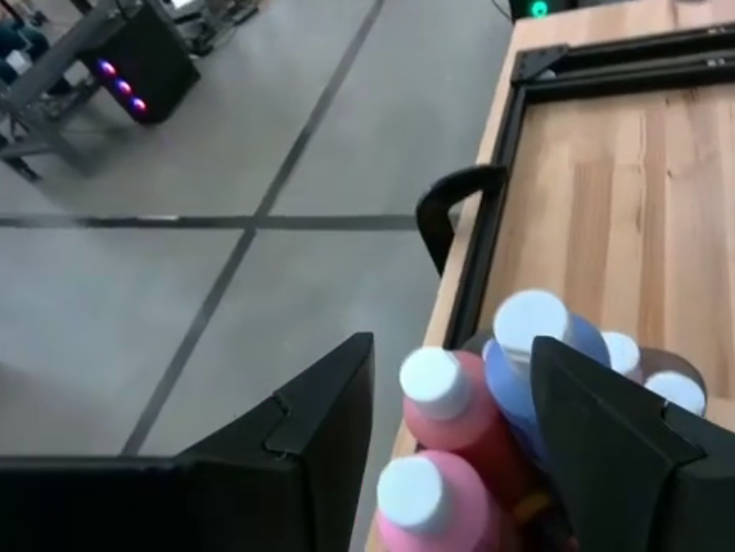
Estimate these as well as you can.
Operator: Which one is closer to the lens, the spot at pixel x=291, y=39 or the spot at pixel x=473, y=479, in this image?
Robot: the spot at pixel x=473, y=479
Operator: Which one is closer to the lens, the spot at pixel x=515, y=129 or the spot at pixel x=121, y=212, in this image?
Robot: the spot at pixel x=515, y=129
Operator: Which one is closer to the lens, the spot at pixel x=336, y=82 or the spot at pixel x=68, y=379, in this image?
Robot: the spot at pixel x=68, y=379
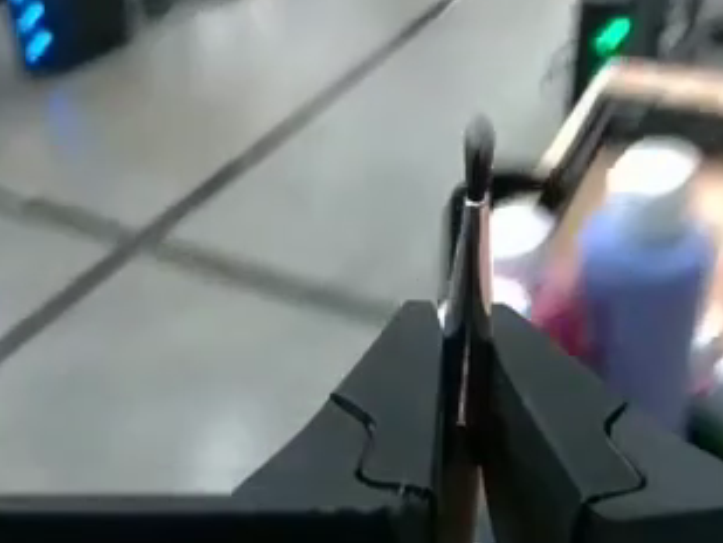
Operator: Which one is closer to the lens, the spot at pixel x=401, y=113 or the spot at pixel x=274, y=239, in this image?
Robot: the spot at pixel x=274, y=239
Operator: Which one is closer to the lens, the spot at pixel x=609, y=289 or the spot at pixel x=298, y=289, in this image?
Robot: the spot at pixel x=609, y=289
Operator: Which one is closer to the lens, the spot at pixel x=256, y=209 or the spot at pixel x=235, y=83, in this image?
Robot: the spot at pixel x=256, y=209
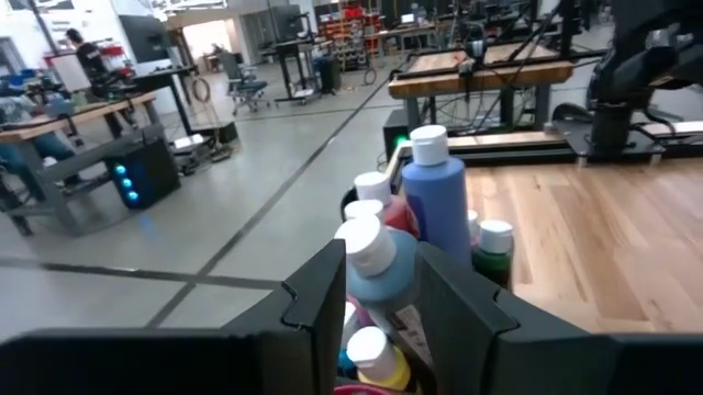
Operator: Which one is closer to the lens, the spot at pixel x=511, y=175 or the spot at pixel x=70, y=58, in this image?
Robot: the spot at pixel x=511, y=175
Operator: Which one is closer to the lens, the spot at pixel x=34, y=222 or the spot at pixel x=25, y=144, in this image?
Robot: the spot at pixel x=25, y=144
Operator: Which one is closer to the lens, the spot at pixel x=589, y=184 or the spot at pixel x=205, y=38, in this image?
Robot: the spot at pixel x=589, y=184
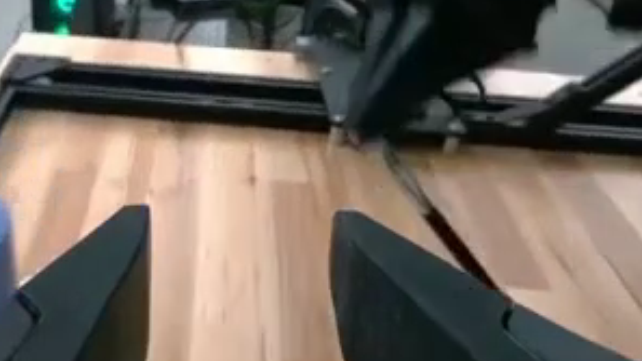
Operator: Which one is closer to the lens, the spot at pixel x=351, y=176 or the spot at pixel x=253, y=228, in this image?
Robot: the spot at pixel x=253, y=228
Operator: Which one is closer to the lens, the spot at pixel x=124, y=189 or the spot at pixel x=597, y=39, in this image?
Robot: the spot at pixel x=124, y=189
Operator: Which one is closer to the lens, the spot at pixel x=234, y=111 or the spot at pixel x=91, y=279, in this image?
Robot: the spot at pixel x=91, y=279
